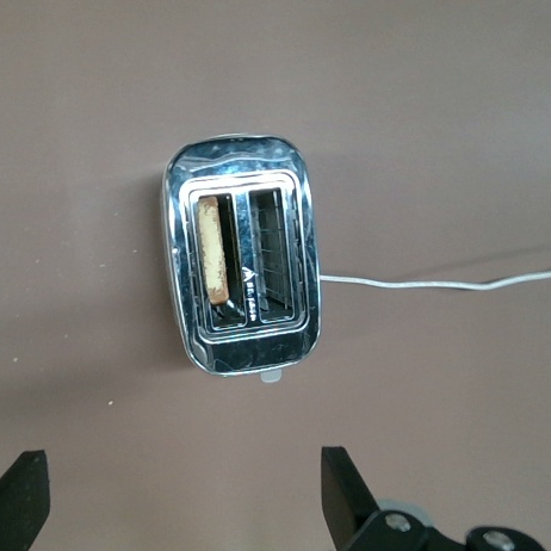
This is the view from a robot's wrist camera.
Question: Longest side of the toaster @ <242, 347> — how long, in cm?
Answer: 24.2 cm

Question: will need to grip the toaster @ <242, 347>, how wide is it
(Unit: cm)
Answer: 15.2 cm

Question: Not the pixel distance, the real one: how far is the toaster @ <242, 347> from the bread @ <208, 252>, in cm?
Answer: 10.4 cm

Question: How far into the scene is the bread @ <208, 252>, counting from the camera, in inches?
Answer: 18.4 in

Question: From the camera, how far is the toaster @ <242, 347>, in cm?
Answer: 47.8 cm

